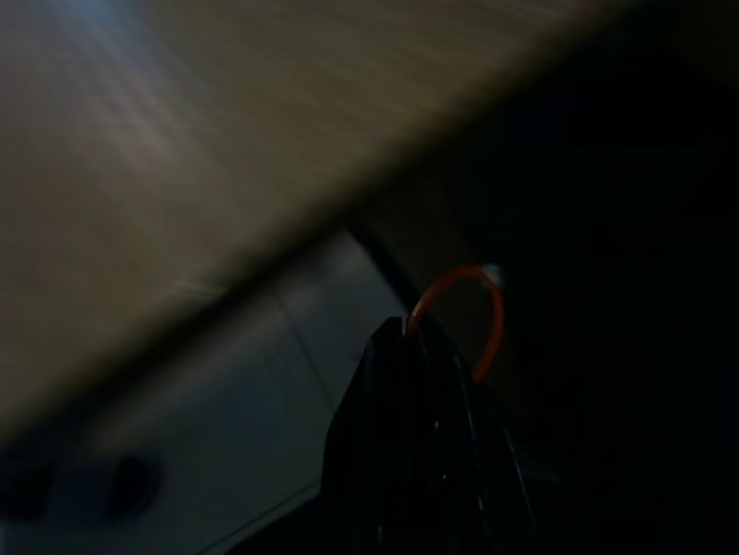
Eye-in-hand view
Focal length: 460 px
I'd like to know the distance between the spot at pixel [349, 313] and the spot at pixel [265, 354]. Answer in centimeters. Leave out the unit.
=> 16.2
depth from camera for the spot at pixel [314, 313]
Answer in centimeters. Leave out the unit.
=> 82.2
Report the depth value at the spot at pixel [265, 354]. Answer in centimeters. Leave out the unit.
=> 80.8
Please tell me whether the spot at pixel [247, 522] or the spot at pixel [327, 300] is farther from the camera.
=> spot at pixel [327, 300]
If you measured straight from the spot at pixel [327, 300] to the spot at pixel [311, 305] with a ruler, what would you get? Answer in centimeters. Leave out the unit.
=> 3.1
